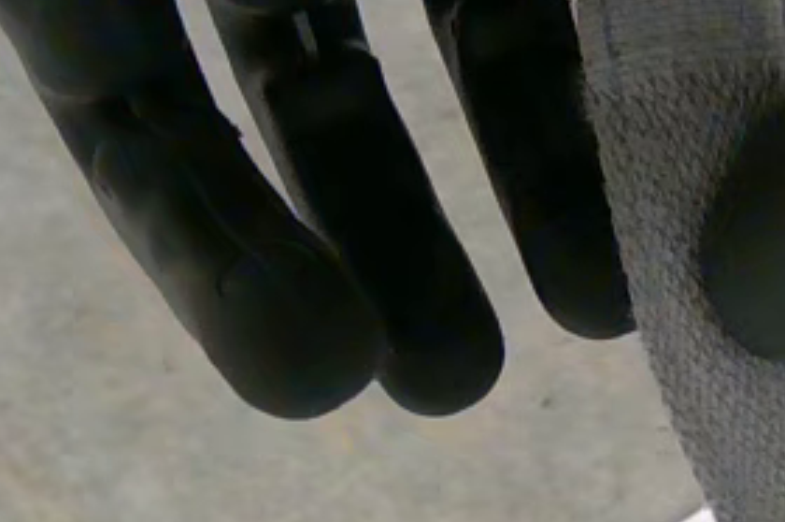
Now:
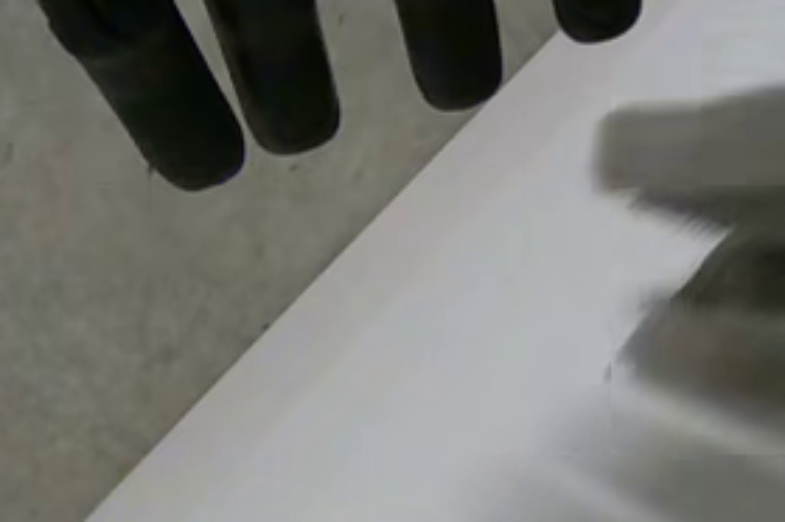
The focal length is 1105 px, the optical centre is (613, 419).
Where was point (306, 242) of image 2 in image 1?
[662, 497]
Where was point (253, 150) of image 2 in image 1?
[639, 403]
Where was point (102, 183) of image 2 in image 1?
[503, 405]
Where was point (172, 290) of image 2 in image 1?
[533, 513]
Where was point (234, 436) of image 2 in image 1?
out of view
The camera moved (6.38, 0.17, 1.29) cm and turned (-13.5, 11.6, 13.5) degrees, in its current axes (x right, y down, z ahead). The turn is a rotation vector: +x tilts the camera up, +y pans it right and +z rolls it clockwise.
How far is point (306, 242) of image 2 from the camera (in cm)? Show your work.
Same point in image 1: (662, 497)
Lens distortion: small
Without the rotation = (662, 497) rotated by (13.5, -11.6, -13.5) degrees = (423, 249)
Shift in x = 423 - 306 = 117 px
Pixels from centre = 423 - 613 = -190 px
Depth = (focal length × move right - pixels from centre × move ahead) / shift = (1105 × 6.38 - (-190) × 1.29) / 117 = (7049.9 - (-245.1)) / 117 = 7295 / 117 = 62.4 cm
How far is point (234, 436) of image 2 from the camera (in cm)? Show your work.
Same point in image 1: out of view, so can't triangulate
Depth by eye ≈ 50.5 cm
